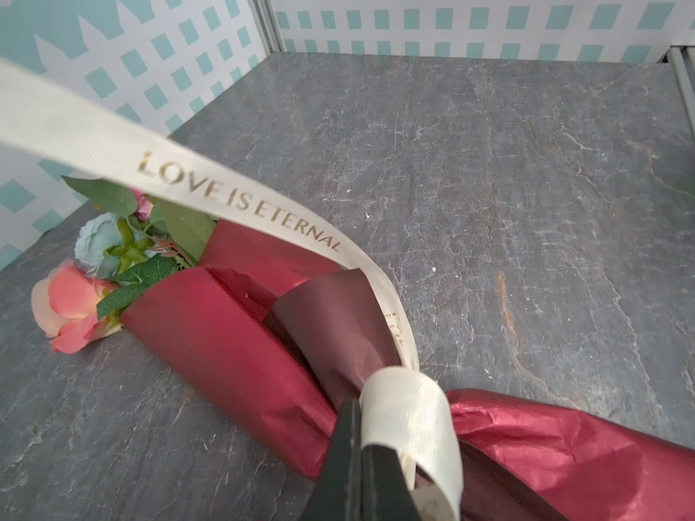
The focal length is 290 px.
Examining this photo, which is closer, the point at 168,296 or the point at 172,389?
the point at 168,296

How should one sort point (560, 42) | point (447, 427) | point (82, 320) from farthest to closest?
1. point (560, 42)
2. point (82, 320)
3. point (447, 427)

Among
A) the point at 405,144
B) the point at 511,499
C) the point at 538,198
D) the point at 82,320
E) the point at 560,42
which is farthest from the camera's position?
the point at 560,42

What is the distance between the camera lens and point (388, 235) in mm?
299

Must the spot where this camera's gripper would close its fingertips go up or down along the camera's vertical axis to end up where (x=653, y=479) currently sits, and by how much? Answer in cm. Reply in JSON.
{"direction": "down", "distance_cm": 4.7}

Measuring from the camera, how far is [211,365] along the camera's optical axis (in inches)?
7.61

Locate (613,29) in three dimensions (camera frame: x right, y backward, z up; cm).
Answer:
(40.4, -40.9, 32.8)

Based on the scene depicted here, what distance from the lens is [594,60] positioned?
0.443 meters

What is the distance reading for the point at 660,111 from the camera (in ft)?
1.074

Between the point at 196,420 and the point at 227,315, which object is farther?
the point at 196,420

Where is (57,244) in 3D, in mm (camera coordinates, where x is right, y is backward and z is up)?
(-366, -388, 20)

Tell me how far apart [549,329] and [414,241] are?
0.432ft

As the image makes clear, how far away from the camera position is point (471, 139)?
362 millimetres

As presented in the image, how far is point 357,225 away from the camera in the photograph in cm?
31.5

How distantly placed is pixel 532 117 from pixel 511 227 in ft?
0.614

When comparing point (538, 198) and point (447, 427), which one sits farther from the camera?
point (538, 198)

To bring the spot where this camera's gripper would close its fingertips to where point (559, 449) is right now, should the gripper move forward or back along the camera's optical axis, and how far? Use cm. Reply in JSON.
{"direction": "forward", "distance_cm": 5.2}

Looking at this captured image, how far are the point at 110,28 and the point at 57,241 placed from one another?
302mm

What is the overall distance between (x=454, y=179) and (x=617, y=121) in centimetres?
21.5

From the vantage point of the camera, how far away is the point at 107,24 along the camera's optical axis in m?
0.436

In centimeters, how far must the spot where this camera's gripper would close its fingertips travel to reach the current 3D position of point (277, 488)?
14.6

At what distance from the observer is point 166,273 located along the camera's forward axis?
0.266 metres

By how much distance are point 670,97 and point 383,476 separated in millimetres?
538

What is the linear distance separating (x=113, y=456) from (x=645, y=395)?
376 mm

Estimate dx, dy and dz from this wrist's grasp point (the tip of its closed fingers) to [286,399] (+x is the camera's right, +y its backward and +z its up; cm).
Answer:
(-3.9, -7.8, -2.7)

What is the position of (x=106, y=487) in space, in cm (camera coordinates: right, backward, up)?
(-16.9, -22.0, -14.9)

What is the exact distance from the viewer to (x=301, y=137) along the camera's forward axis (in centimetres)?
43.2
